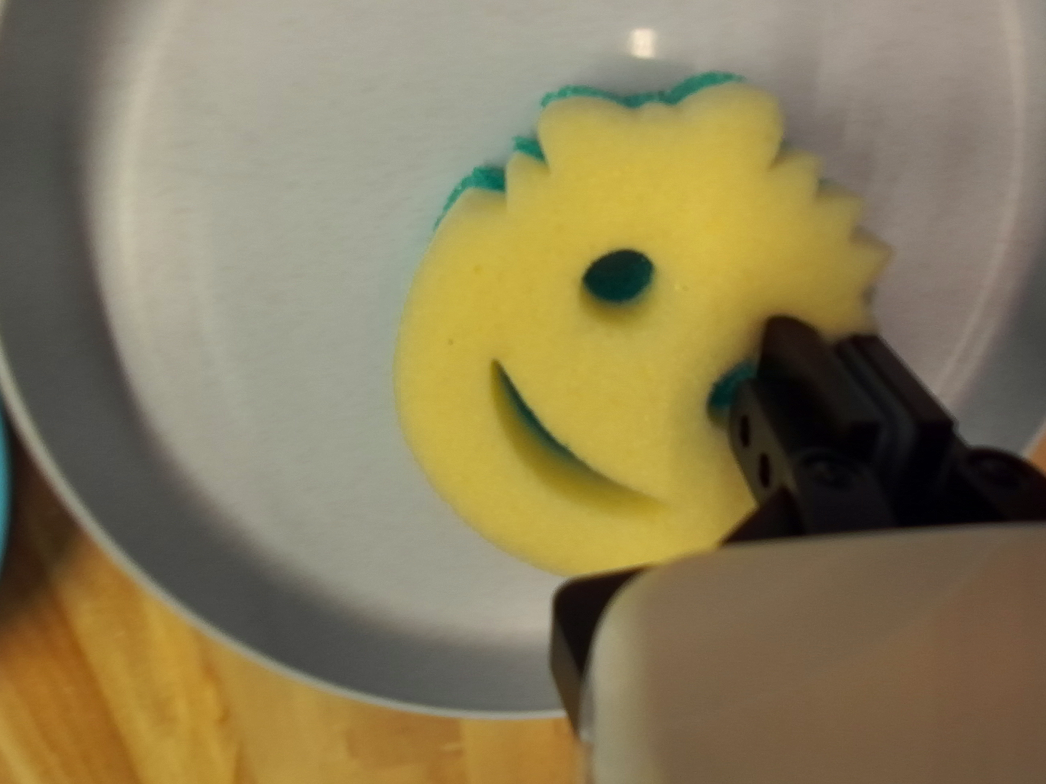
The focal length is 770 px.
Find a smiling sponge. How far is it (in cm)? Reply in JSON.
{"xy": [656, 229], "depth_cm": 14.3}
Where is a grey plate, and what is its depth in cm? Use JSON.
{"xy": [220, 145], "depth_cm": 16.4}
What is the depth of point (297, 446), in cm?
19.9
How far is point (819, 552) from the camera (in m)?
0.078
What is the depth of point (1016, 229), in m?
0.192
